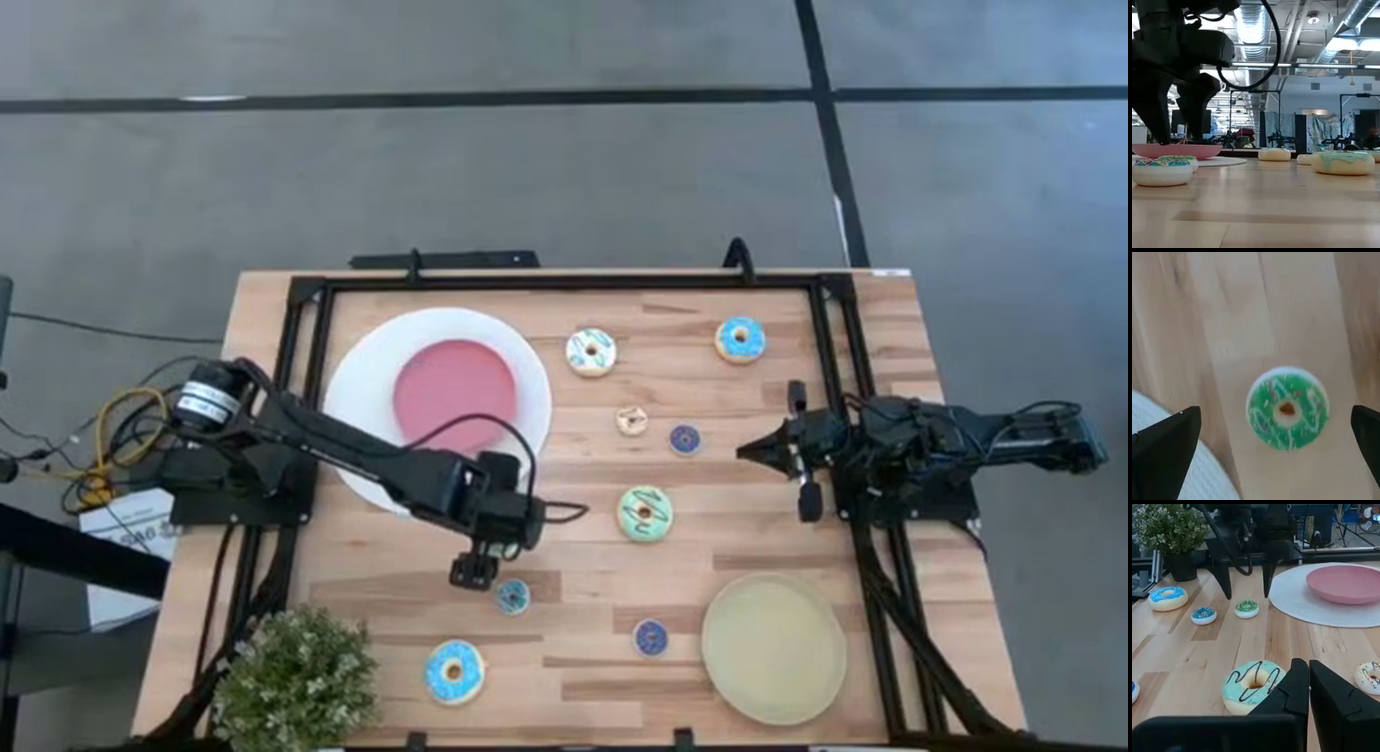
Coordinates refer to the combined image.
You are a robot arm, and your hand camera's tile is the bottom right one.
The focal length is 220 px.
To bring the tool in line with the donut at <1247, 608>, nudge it left.
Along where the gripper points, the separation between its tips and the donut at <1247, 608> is 34.3 centimetres.
